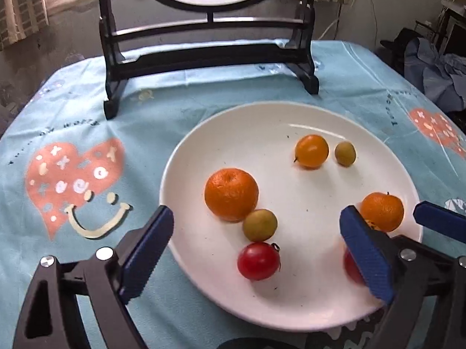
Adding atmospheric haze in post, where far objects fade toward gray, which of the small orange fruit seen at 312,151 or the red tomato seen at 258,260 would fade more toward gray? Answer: The small orange fruit.
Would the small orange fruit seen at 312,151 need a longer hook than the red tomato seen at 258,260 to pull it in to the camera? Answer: Yes.
